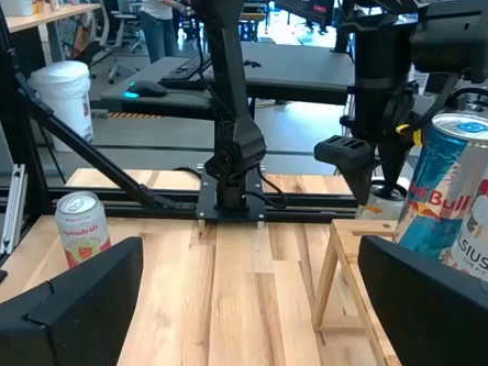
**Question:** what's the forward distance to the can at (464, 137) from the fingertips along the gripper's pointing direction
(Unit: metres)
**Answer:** That'd be 0.16 m.

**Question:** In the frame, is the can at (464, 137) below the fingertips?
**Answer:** No.

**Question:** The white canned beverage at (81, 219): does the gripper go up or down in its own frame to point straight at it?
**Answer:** Move down.

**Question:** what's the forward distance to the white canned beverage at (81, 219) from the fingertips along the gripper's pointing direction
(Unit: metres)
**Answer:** That'd be 0.34 m.

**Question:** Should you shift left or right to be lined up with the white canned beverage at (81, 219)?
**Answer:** Left!

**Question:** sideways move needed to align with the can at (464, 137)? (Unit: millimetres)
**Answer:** Maybe 164 mm right.

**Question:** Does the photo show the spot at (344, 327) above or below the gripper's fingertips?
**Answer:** The spot at (344, 327) appears below the gripper's fingertips in the photo.

